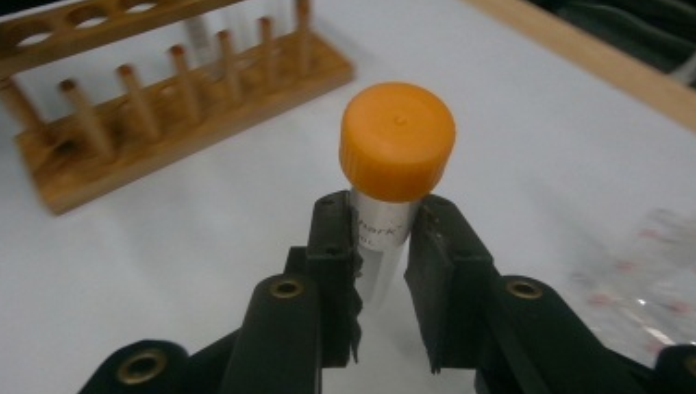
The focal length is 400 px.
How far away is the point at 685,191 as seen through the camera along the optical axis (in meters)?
0.296

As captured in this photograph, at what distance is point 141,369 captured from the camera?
0.184ft

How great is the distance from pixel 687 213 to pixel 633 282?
0.523 feet

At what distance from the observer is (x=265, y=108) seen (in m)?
0.297

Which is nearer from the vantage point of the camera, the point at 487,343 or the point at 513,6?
the point at 487,343

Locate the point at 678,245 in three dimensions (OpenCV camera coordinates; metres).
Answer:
(0.142, 0.021, 0.173)

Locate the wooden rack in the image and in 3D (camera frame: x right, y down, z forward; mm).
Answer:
[163,95], at (-136, -75, 295)

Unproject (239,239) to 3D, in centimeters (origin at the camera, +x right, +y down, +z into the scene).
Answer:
(-6.7, 2.6, 24.6)

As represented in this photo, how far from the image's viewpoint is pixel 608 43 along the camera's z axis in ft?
5.112

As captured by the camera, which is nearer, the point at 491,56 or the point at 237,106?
the point at 237,106

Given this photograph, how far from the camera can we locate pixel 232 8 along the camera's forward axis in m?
0.393

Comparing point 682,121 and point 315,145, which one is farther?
point 682,121

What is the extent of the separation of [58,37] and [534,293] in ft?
0.846

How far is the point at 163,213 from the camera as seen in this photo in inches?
9.94

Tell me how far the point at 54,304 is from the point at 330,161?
0.185 meters

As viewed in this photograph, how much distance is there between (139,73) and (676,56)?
190.7cm

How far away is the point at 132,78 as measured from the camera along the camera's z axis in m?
0.223

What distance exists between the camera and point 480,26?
1.335 ft
